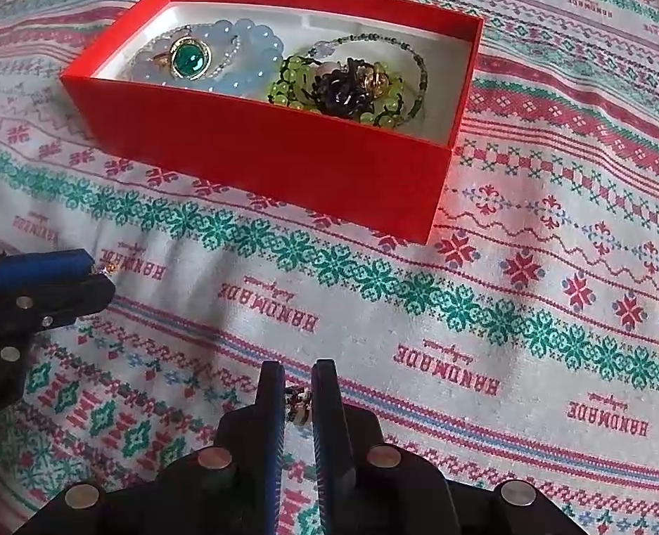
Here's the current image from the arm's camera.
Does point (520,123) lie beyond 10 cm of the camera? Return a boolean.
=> true
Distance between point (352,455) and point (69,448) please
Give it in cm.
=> 11.5 cm
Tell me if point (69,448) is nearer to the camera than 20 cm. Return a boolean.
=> true
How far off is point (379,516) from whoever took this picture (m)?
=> 0.071 m
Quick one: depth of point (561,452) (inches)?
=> 5.1 in
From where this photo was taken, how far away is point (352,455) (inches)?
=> 3.3 in
